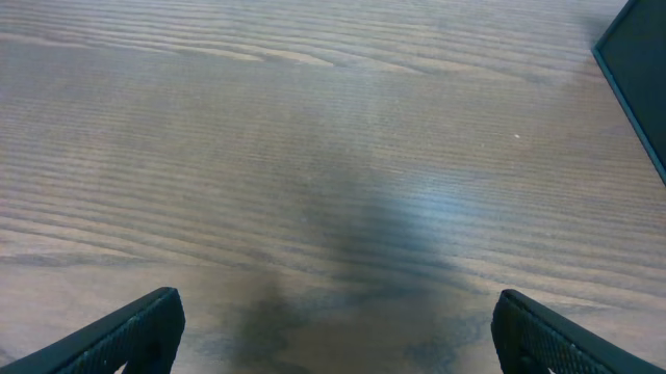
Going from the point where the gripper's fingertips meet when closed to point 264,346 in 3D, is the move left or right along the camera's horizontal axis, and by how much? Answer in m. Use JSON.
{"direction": "left", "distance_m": 0.035}

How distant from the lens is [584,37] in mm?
308

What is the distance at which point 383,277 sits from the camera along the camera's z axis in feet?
0.625

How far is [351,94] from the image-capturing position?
26.8cm

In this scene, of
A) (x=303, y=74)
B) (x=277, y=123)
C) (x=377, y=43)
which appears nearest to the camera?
(x=277, y=123)

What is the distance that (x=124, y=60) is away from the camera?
289 millimetres

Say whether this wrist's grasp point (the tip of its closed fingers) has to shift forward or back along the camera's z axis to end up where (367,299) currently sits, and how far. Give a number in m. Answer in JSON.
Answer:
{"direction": "forward", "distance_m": 0.089}

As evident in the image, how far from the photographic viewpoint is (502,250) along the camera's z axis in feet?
0.654

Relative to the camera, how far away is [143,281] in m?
0.189

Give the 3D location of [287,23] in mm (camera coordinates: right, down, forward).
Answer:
(-45, -155, 317)

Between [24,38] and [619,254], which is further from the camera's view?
[24,38]

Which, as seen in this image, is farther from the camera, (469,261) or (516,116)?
(516,116)

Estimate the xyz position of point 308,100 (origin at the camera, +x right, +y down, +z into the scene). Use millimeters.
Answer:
(-21, -68, 264)

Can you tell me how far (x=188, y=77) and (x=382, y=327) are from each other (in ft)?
0.794

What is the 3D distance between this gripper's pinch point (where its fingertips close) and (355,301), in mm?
94

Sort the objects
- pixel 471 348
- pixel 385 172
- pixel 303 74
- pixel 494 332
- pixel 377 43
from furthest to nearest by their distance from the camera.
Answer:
1. pixel 377 43
2. pixel 303 74
3. pixel 385 172
4. pixel 471 348
5. pixel 494 332

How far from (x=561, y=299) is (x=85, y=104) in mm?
352

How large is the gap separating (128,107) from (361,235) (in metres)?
0.206

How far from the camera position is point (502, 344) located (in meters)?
0.091

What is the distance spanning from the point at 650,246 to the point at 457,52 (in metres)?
0.199

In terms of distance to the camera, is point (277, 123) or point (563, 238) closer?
point (563, 238)

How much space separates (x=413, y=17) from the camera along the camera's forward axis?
0.324 meters

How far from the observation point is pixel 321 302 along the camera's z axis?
18.4 centimetres

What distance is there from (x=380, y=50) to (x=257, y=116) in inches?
4.98

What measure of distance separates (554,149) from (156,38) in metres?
0.343

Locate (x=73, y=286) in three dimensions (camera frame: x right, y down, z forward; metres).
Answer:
(-0.148, 0.056, 0.188)

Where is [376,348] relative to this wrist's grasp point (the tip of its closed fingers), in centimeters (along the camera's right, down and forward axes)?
(2.2, 4.9, 7.6)
